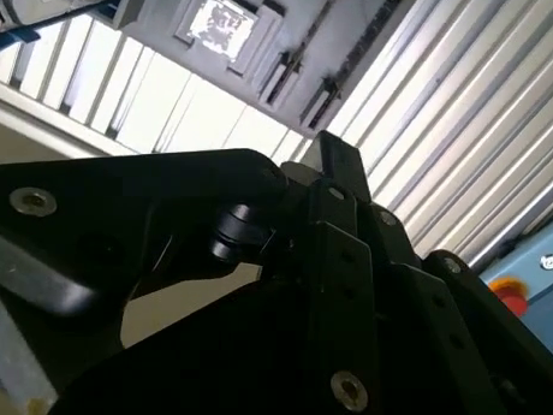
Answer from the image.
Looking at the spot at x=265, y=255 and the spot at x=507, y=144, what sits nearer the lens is the spot at x=265, y=255.
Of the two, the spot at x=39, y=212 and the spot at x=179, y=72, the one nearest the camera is the spot at x=39, y=212.
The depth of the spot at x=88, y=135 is 402 millimeters.
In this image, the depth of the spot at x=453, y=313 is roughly 88 millimeters.
